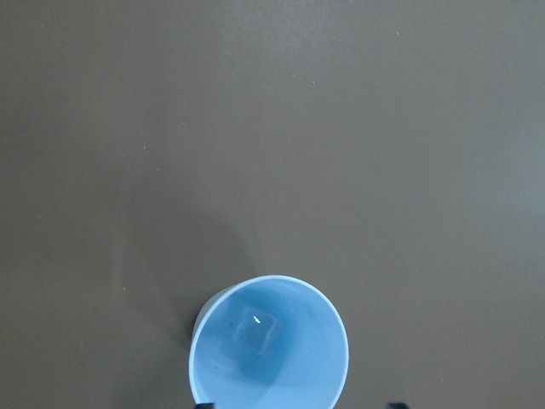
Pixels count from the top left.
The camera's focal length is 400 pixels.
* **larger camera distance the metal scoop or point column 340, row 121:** can't see any metal scoop
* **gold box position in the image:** not in this picture
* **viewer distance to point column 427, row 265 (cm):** 31.3
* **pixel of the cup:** column 268, row 344
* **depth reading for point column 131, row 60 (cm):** 25.1
